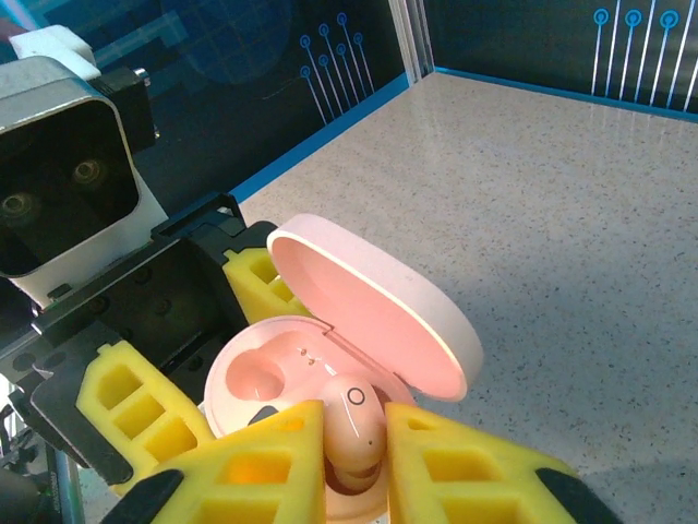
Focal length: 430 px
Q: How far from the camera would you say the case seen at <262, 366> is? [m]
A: 0.117 metres
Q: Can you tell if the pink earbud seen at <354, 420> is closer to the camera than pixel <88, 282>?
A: yes
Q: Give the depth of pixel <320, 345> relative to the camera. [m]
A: 0.115 metres
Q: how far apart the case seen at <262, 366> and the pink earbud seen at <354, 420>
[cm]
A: 3.7 centimetres
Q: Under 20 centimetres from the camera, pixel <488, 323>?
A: no
